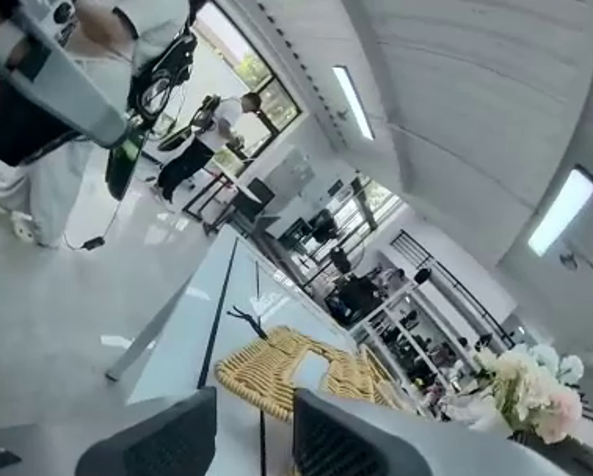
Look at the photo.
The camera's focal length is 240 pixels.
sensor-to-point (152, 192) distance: 2.62 m
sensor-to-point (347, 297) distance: 3.84 m
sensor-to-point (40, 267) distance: 0.77 m
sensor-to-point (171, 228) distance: 2.32 m
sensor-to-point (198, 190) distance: 3.80 m
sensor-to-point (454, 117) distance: 2.25 m
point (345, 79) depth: 2.61 m
